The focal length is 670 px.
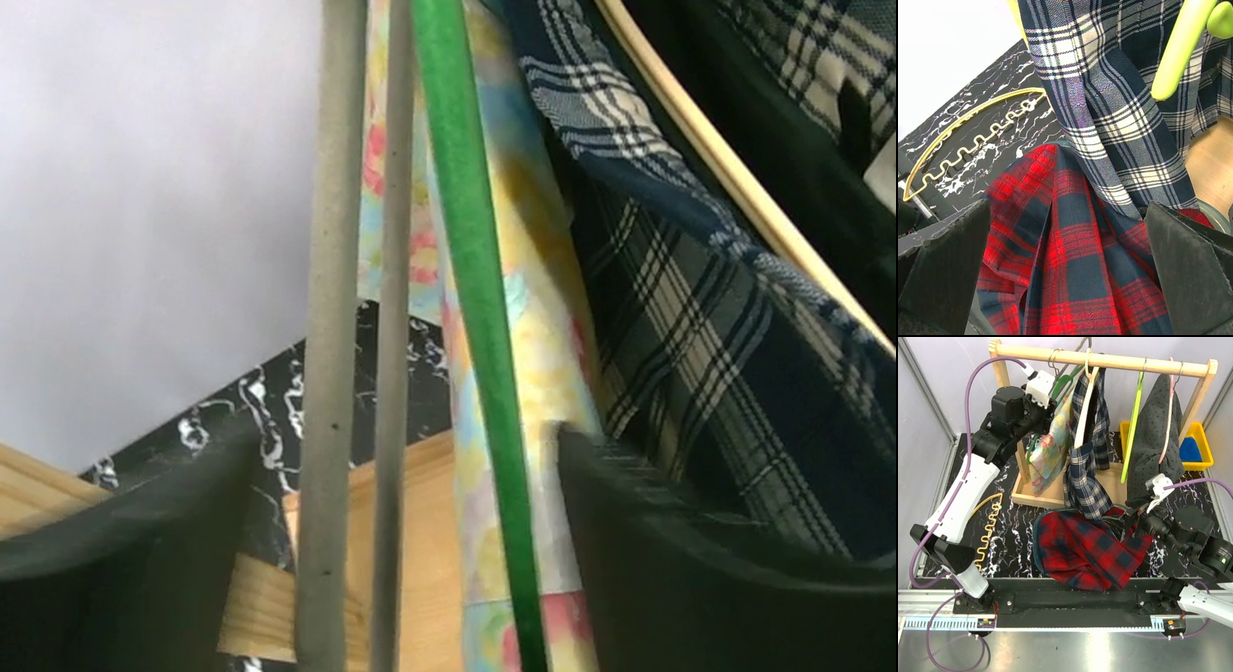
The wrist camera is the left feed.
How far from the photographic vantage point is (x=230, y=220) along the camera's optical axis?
0.51m

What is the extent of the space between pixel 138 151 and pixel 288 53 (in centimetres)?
11.8

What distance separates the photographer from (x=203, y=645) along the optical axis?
9.7cm

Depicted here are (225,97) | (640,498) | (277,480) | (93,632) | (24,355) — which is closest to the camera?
(93,632)

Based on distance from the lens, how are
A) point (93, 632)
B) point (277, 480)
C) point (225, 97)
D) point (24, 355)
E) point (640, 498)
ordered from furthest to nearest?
point (277, 480) → point (24, 355) → point (225, 97) → point (640, 498) → point (93, 632)

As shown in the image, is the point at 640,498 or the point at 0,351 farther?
the point at 0,351

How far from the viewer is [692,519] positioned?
3.54 inches

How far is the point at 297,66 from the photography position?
447 mm

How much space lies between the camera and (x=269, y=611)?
1.105ft

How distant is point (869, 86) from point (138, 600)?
18.5 centimetres

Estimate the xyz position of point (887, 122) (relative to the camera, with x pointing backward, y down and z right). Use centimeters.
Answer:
(-16.2, -5.1, 10.5)

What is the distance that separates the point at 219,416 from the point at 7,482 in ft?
1.52

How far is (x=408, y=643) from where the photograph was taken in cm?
49.9

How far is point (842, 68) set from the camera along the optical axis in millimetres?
164

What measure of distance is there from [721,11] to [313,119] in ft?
1.17

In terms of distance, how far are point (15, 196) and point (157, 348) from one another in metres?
0.19

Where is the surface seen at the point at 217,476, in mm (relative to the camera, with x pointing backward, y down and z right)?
(-104, 23, -37)

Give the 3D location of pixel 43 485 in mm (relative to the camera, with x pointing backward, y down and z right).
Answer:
(-205, 48, -130)

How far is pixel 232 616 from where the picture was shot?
113mm

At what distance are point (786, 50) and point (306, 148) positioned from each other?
38.6 cm

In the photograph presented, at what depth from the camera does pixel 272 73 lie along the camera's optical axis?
44.2cm

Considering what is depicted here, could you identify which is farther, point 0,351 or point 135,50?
point 0,351

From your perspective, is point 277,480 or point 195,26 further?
point 277,480
